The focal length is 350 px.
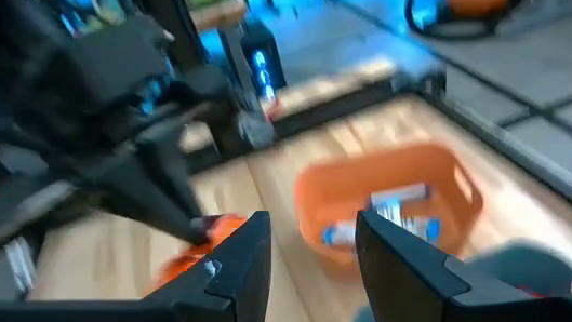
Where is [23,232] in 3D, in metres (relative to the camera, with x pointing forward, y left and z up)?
(0.206, 0.156, -0.043)

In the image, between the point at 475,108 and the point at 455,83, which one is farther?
the point at 455,83

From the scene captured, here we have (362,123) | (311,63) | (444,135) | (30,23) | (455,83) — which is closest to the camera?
(30,23)

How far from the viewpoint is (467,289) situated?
2.39 inches

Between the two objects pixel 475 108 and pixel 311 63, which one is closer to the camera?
pixel 475 108

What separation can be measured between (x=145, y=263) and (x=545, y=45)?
2670 mm

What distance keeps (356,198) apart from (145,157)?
335mm

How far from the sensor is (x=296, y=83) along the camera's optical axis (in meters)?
2.609

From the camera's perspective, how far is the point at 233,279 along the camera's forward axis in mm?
63

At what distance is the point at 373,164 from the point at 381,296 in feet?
1.321

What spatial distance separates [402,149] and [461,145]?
5.87 inches

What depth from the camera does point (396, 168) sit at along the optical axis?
0.480m

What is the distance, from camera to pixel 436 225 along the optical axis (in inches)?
16.72

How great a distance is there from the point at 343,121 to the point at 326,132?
4.4 centimetres

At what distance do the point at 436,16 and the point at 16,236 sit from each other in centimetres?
331.2

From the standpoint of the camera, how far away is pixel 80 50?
0.564ft

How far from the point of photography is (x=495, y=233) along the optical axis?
0.420 meters

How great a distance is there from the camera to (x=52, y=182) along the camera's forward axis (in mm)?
198

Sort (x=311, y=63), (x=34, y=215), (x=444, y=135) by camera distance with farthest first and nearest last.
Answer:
(x=311, y=63)
(x=444, y=135)
(x=34, y=215)

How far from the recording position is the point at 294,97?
777 mm

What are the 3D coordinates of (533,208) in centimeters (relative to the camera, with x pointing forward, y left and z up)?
(43.5, -31.3, -5.9)

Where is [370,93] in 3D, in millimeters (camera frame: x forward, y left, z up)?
(696, -168, 134)
